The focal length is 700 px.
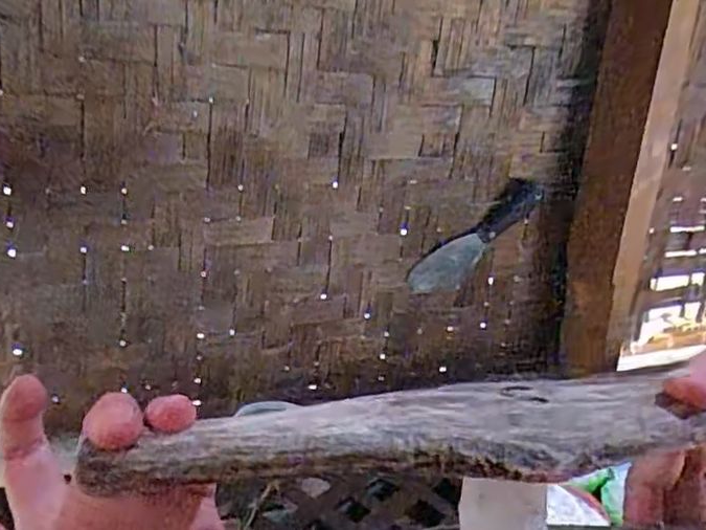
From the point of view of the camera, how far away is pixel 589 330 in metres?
0.98

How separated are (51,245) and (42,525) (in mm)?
462

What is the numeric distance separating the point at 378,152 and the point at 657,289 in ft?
1.76

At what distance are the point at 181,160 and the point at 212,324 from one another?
18.9 cm

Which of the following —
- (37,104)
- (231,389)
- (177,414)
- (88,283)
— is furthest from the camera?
(231,389)

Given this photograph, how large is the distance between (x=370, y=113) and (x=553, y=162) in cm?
26.1

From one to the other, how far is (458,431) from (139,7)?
0.52 m

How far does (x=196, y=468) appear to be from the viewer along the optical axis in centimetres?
23.0

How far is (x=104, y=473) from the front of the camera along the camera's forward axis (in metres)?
0.23

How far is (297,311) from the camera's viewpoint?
2.654ft

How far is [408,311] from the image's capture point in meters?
0.88

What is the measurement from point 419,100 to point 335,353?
31.6 centimetres

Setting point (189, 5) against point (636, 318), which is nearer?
point (189, 5)

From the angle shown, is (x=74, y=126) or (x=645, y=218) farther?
(x=645, y=218)

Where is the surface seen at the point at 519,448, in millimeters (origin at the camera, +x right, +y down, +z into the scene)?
(56, 62, 237)

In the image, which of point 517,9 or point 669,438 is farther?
point 517,9

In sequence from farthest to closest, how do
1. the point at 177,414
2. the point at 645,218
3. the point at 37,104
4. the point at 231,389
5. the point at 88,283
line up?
the point at 645,218
the point at 231,389
the point at 88,283
the point at 37,104
the point at 177,414

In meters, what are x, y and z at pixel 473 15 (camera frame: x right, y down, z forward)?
(0.124, -0.258, 0.729)

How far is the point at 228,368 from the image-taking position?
2.644 feet

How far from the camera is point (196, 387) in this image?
0.80 m

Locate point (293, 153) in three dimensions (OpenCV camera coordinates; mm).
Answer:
(-62, -115, 722)

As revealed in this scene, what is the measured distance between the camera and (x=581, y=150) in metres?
0.87

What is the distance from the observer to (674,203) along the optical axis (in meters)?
1.00
